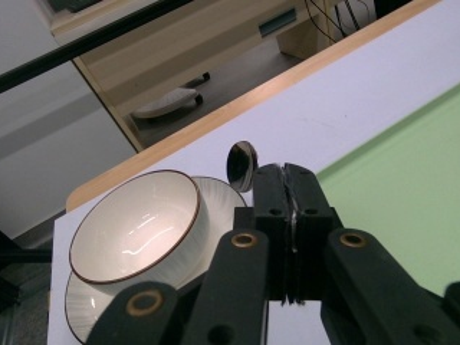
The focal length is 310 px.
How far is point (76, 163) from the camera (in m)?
1.295
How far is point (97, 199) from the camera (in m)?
0.417
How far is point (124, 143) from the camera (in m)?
1.355
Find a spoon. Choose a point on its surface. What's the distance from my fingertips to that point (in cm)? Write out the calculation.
Where the fingertips would meet: at (277, 190), depth ~ 11.2 cm
Spoon: at (242, 166), depth ~ 21.0 cm
Forward = object depth - fingertip depth = 21.0 - 11.2 = 9.8 cm
Right of the fingertips ~ -1.4 cm
Down from the fingertips ~ -1.0 cm
Total distance = sqrt(forward**2 + right**2 + down**2) = sqrt(9.8**2 + (-1.4)**2 + (-1.0)**2) = 9.9 cm
